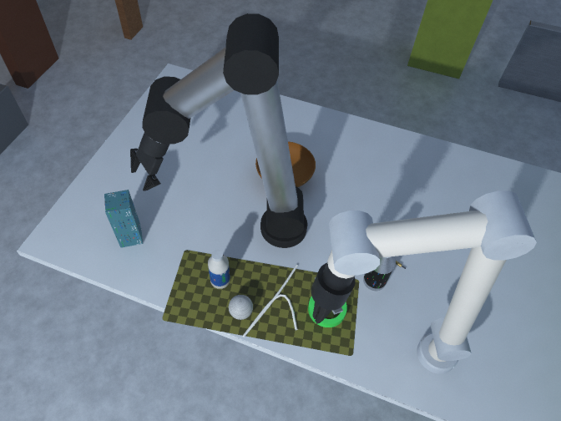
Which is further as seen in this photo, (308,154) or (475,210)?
(308,154)

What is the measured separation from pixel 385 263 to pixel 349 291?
40.4 centimetres

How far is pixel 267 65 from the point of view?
0.935 metres

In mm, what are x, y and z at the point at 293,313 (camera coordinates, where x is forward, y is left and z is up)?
(1341, -35, -284)

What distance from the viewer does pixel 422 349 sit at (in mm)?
1271

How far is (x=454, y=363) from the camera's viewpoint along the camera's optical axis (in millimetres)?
1253

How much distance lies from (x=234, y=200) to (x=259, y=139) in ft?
1.514

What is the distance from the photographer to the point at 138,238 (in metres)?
1.427

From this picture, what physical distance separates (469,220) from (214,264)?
70.8 cm

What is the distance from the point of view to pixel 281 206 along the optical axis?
1344 mm

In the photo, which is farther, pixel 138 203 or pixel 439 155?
pixel 439 155

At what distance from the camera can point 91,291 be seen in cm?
213.8

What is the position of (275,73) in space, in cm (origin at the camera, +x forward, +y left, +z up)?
(95.2, 1.1, 26.8)

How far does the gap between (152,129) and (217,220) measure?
458 mm

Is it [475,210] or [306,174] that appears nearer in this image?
[475,210]

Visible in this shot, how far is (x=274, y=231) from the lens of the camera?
55.70 inches

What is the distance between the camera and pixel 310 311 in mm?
1329
